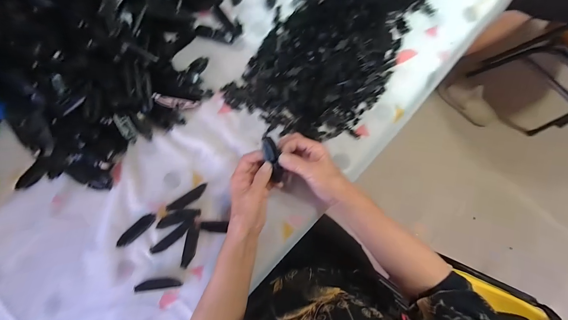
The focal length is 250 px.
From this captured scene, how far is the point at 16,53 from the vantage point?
394mm

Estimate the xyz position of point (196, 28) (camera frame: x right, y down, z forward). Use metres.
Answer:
(-0.169, -0.252, 0.480)

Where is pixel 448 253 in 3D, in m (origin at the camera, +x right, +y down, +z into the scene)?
(0.595, 0.337, 0.899)

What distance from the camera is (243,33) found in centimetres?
48.5

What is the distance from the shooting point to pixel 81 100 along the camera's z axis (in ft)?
1.362

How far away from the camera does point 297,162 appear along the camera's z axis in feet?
1.230

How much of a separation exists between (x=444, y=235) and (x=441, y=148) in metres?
0.320

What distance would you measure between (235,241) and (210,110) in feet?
0.797

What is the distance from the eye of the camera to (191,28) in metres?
0.481

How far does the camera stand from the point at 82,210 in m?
0.467

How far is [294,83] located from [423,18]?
281 millimetres

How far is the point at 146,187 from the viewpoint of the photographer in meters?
0.451

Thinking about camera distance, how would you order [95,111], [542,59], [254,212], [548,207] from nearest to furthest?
[254,212] → [95,111] → [542,59] → [548,207]

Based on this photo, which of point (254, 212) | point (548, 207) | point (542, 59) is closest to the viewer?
point (254, 212)

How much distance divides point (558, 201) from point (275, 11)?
49.57 inches

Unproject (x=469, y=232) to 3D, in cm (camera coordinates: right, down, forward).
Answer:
(71.4, 28.0, 95.7)

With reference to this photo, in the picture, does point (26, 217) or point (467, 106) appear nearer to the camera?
point (26, 217)

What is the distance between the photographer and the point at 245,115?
46.8 cm

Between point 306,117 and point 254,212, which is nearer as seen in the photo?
point 254,212

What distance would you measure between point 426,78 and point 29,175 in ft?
2.449

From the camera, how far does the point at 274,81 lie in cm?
45.5

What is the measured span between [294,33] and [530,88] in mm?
944

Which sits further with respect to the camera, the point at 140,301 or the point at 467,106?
the point at 467,106
